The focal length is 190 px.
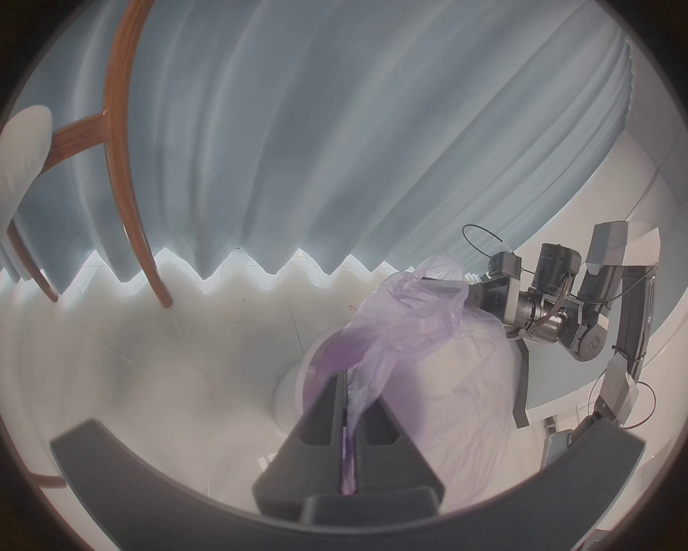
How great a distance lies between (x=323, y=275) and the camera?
25.52 inches

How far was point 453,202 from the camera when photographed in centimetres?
56.4

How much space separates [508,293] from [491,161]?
0.557m

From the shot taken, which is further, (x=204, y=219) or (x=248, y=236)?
(x=248, y=236)

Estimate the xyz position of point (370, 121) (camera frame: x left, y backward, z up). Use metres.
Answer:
(-0.052, -0.296, 0.302)

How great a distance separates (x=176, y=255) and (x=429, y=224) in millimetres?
825

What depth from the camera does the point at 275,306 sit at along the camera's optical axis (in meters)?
0.486

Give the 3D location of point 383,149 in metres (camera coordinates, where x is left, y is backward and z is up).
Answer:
(-0.088, -0.360, 0.282)

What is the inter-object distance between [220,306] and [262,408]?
0.843 ft

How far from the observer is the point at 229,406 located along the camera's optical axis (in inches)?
11.48

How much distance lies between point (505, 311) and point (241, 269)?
1.851 ft

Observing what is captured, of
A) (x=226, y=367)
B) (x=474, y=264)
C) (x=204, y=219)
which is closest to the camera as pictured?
(x=204, y=219)

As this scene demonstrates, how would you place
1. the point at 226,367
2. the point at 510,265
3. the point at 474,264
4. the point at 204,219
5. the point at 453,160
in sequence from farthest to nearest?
the point at 474,264 > the point at 453,160 > the point at 226,367 > the point at 204,219 > the point at 510,265

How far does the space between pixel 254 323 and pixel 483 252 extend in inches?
56.54

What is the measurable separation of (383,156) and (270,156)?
243 mm

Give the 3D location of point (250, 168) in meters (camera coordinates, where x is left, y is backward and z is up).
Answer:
(0.177, -0.300, 0.202)

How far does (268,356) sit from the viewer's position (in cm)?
40.0

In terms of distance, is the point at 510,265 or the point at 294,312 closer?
the point at 510,265

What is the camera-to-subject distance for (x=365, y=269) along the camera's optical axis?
2.615 ft

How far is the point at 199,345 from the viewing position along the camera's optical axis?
32.5 cm

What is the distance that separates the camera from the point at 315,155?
0.271 meters

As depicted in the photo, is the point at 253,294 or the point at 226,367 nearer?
the point at 226,367

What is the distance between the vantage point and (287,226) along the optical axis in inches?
14.97
